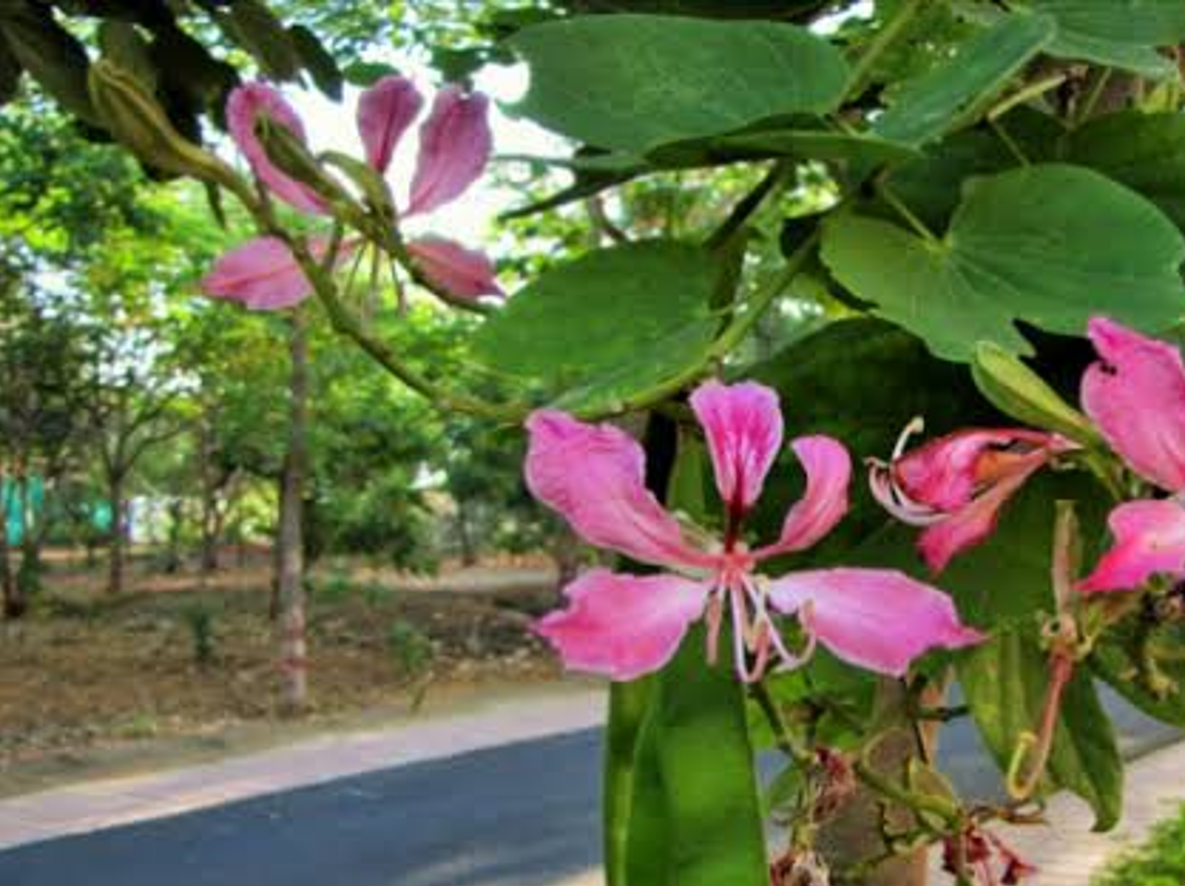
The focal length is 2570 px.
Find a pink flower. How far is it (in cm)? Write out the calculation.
Location: (720, 563)
Edges: (532, 489), (981, 637)
Apparent span = √((981 - 532)² + (637 - 489)²) = 473 px
Physical span ≈ 9.8 cm
Depth = focal length × physical span / apparent span = 2570 × 9.8 / 473 = 53.2 cm
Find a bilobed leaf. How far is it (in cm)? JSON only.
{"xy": [1018, 262], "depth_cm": 60.4}
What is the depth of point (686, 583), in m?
0.54
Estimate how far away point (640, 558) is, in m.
0.54
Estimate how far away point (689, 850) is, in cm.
58.3
